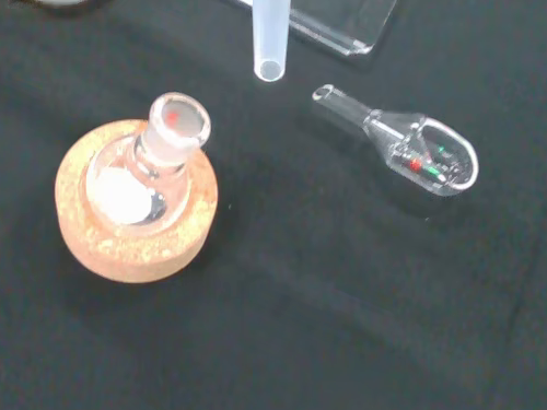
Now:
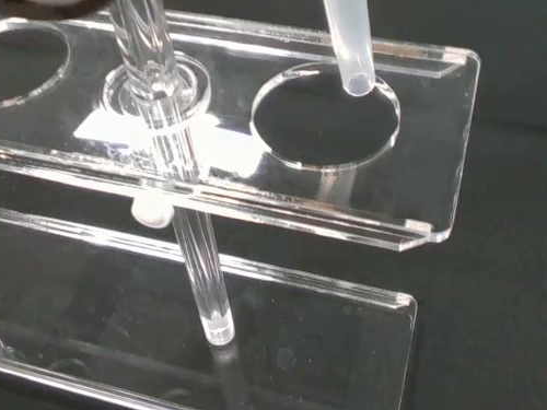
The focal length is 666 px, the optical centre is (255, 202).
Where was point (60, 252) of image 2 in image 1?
out of view
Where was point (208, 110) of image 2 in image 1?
out of view
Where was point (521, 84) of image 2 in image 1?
out of view
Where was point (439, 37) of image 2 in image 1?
out of view
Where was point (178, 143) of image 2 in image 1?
out of view
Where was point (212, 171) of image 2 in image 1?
out of view
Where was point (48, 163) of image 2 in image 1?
out of view
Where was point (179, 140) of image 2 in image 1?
out of view
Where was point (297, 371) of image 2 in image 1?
out of view
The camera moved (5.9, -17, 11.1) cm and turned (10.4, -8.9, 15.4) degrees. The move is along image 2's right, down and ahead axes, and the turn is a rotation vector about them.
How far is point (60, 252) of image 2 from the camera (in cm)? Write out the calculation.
Same point in image 1: out of view, so can't triangulate
Depth: about 41.1 cm
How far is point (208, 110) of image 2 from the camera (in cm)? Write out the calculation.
Same point in image 1: out of view, so can't triangulate
Depth: about 21.6 cm
